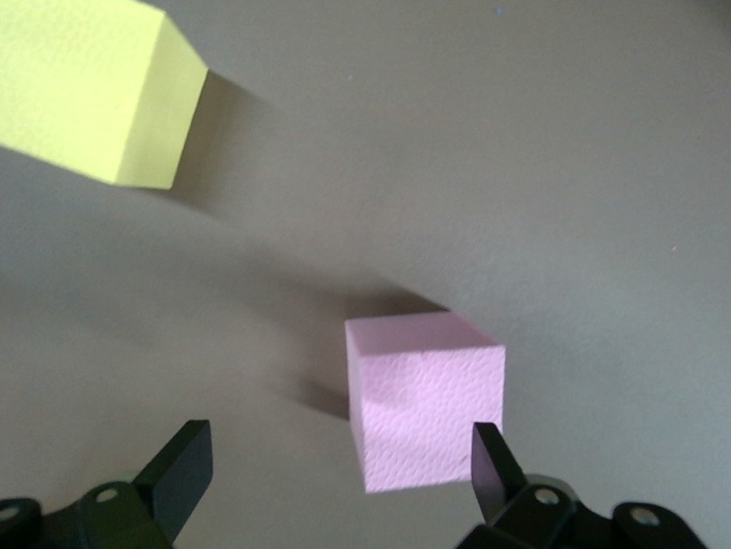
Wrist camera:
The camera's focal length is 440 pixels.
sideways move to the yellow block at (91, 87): Left: 8.2 centimetres.
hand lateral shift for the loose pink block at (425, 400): Right: 3.3 centimetres.
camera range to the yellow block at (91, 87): 14.6 centimetres.
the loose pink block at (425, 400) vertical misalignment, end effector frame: Up: 1.2 centimetres.
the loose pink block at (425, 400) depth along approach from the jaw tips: 1.6 centimetres.
